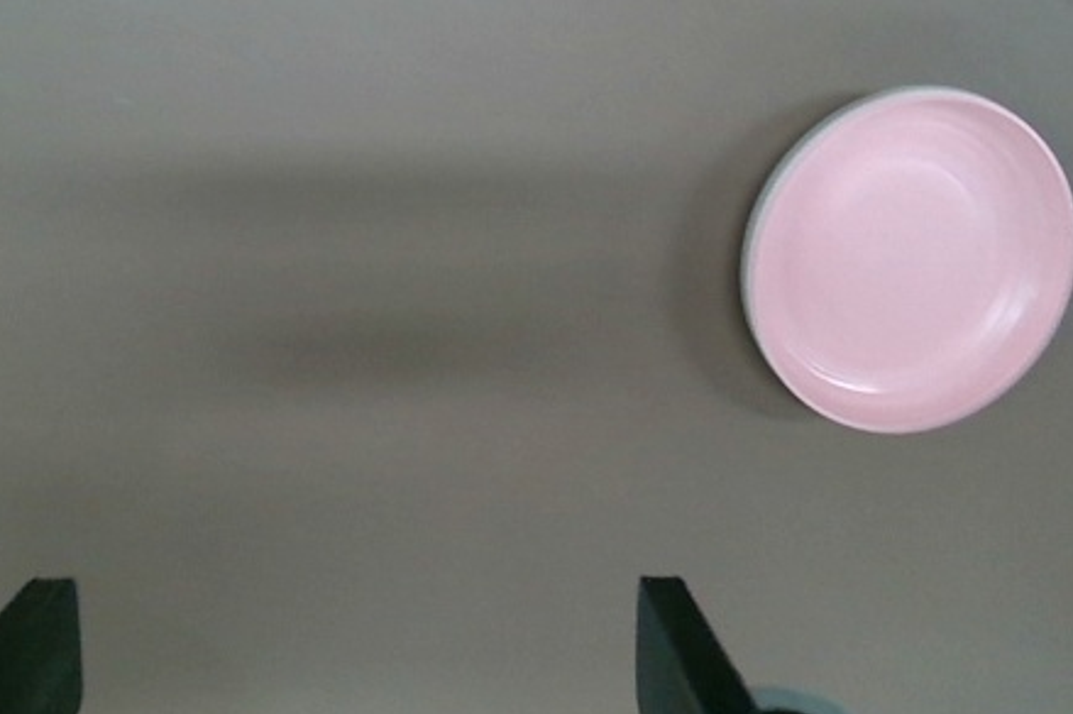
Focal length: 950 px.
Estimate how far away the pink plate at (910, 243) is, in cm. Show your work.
True size ≈ 19.6 cm
Opposite edges: (787, 383), (1035, 134)
Size in the image = √((1035 − 787)² + (383 − 134)²) = 351 px
Distance from the camera = focal length × true size / size in the image = 950 × 19.6 / 351 = 53.0 cm
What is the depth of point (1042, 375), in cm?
59.2
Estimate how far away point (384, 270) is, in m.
0.538
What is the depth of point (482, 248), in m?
0.540
